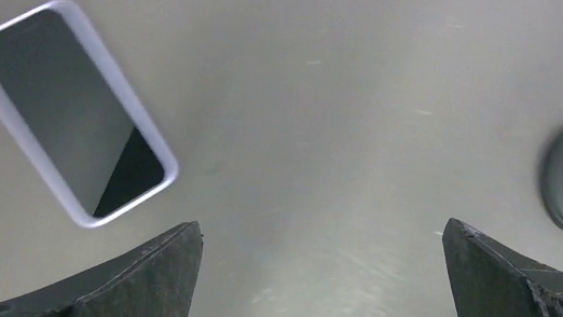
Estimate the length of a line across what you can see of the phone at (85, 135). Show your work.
True size ≈ 15.8 cm
Opposite edges: (12, 19), (131, 207)
Size in the image = √((131 - 12)² + (207 - 19)²) = 222 px
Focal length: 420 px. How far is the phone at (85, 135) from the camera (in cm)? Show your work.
Depth = focal length × true size / size in the image = 420 × 15.8 / 222 = 29.9 cm
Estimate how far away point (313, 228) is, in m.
0.345
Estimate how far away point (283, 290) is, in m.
0.340
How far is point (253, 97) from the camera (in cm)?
33.4
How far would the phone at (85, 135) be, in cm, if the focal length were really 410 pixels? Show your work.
Depth = focal length × true size / size in the image = 410 × 15.8 / 222 = 29.2 cm
